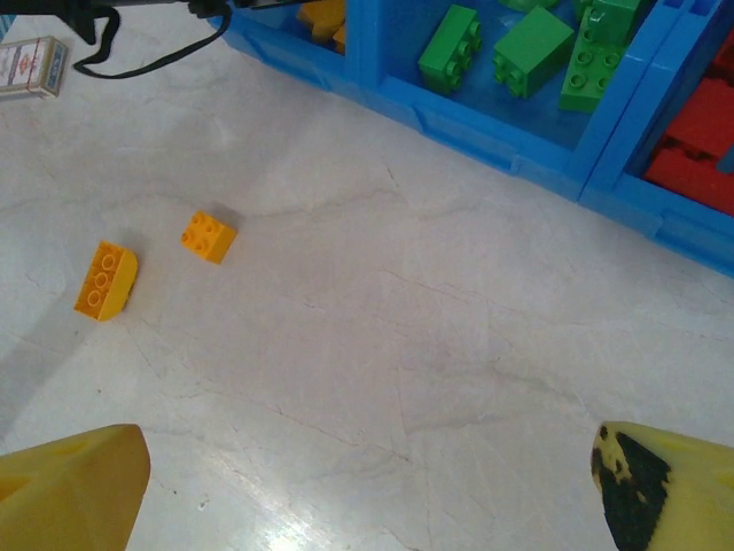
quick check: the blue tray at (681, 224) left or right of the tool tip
right
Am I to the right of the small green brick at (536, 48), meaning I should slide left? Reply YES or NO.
NO
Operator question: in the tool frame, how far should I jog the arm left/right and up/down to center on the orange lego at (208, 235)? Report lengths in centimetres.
12.3 centimetres left, then 5.4 centimetres down
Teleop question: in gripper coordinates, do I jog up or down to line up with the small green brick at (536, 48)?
up
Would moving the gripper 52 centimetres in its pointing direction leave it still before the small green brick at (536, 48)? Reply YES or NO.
NO
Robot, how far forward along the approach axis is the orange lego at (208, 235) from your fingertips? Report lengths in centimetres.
26.3 centimetres
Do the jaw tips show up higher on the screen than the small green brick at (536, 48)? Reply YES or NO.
NO
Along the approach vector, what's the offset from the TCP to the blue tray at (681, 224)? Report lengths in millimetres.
144 millimetres
